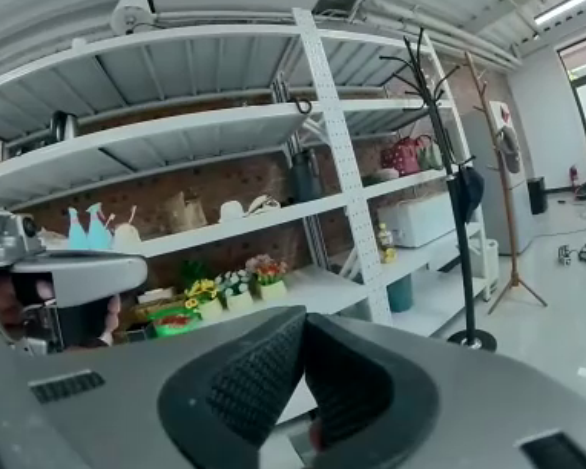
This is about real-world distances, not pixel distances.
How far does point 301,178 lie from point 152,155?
0.753 metres

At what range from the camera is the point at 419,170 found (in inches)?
49.34

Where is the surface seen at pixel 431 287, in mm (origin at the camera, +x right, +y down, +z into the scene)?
(1009, 418, 1543)

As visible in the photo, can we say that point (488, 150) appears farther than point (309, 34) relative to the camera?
Yes

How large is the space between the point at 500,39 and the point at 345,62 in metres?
3.595

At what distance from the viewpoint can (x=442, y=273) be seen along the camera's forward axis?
1.667m

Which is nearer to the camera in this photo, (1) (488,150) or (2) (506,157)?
(2) (506,157)

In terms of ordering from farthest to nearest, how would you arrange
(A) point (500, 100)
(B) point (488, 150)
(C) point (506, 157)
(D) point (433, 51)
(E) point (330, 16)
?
1. (A) point (500, 100)
2. (B) point (488, 150)
3. (E) point (330, 16)
4. (D) point (433, 51)
5. (C) point (506, 157)

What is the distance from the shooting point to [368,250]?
3.251 feet

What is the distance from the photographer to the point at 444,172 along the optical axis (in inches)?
44.18

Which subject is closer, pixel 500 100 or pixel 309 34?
pixel 309 34

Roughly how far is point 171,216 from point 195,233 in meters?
0.452

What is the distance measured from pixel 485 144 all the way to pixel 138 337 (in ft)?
8.943

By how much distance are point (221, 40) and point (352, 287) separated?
4.182 ft

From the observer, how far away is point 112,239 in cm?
80.5

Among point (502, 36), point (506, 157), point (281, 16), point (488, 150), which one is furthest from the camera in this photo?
point (502, 36)

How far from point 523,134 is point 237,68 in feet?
16.499

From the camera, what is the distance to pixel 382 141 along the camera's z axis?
1729 mm

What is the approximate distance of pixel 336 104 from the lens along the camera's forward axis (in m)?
0.910

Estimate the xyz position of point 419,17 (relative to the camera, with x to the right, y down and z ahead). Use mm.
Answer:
(1154, -1975, 1385)

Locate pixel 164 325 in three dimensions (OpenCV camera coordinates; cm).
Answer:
(-52.5, 38.5, 89.1)

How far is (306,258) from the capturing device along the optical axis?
1.619 meters

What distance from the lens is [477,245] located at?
1.395m
